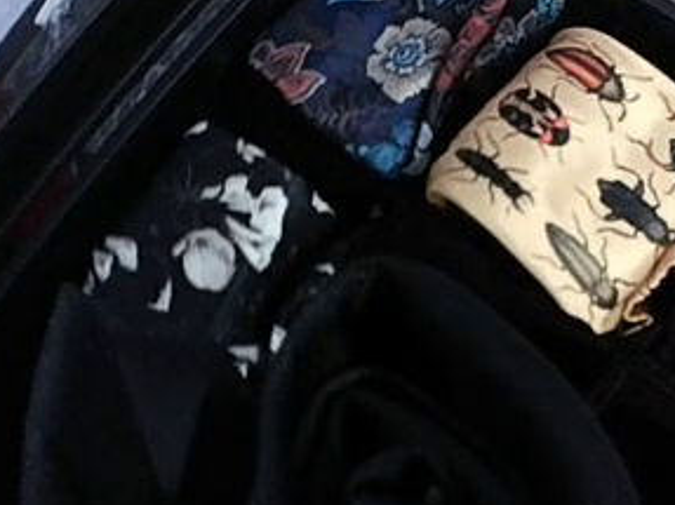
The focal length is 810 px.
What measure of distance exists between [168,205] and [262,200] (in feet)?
0.097

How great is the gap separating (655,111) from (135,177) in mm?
151

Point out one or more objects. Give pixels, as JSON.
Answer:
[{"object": "blue floral tie", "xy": [398, 45]}, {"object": "black-and-white floral tie", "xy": [201, 233]}, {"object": "yellow beetle-print tie", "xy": [598, 177]}]

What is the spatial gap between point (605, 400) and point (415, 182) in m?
0.083

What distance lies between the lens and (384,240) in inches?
8.77

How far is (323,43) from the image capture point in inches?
9.07

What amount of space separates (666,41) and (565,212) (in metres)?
0.069

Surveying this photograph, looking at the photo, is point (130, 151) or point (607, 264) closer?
point (607, 264)

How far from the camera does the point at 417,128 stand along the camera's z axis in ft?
0.750

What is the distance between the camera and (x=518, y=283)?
202mm

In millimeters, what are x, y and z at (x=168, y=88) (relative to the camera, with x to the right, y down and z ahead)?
(-52, -50, 239)

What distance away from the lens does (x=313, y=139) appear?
243mm

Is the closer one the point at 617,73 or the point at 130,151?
the point at 617,73

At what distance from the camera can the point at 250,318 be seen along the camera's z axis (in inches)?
8.71

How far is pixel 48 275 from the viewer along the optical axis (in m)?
0.236

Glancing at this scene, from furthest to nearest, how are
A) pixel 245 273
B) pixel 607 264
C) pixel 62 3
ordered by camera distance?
pixel 62 3, pixel 245 273, pixel 607 264

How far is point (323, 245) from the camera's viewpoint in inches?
8.98

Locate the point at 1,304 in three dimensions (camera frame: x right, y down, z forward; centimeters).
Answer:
(-10.3, 1.5, 23.2)
